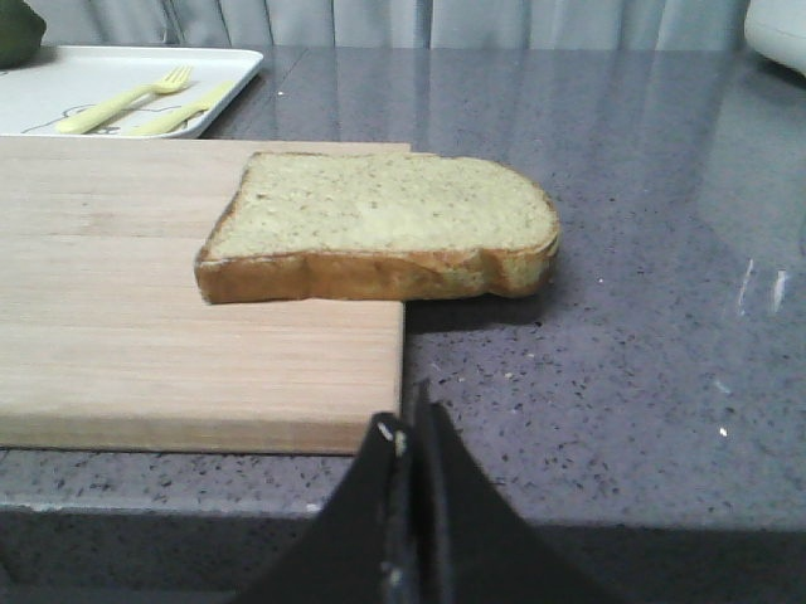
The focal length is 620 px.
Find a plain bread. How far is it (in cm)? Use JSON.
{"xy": [379, 225], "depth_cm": 25.1}
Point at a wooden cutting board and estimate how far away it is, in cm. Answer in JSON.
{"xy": [153, 316], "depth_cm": 22.5}
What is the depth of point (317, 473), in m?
0.184
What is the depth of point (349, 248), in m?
0.234
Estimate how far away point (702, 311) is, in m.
0.260
